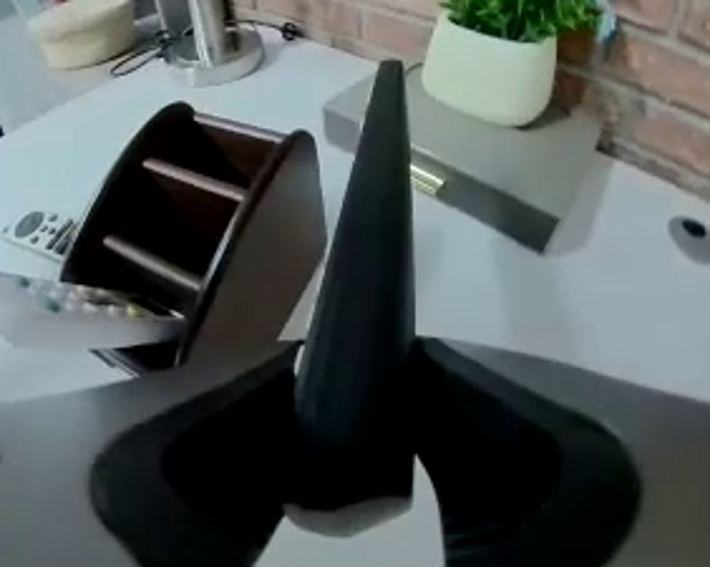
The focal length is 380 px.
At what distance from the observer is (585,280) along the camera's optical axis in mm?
283

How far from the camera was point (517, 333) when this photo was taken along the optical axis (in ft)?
0.869

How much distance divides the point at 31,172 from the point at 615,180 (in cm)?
64.7

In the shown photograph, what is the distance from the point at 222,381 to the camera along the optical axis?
92 millimetres

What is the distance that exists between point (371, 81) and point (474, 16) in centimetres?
13.4

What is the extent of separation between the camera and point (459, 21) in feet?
0.872

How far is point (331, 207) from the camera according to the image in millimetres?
330

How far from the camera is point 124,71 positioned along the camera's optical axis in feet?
1.673

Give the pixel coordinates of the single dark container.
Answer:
[207, 238]

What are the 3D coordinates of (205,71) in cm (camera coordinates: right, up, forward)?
(-20.5, 26.8, 43.3)

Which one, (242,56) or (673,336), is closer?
(673,336)

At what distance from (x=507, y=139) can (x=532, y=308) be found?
145 mm

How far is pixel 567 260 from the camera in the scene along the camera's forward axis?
294mm

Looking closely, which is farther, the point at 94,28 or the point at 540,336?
the point at 94,28

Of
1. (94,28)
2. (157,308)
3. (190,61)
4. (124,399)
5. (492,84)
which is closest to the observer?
(124,399)

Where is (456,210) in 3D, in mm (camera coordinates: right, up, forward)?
(89, 61, 324)

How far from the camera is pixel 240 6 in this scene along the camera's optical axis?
56.8 centimetres

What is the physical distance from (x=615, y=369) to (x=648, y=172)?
9.45 inches
